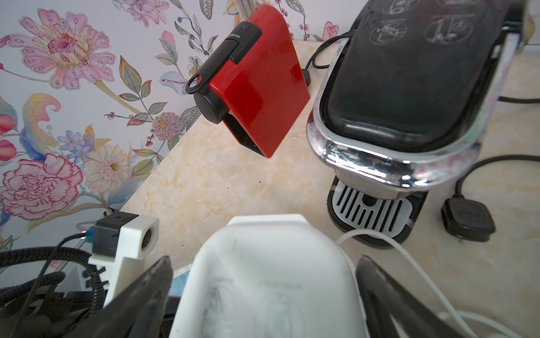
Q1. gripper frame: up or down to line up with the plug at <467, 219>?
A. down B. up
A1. A. down

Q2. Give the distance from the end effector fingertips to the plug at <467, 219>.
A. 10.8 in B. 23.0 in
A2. A. 10.8 in

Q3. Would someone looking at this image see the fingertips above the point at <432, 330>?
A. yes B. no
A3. A. yes

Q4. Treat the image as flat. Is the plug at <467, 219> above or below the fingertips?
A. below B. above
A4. B. above

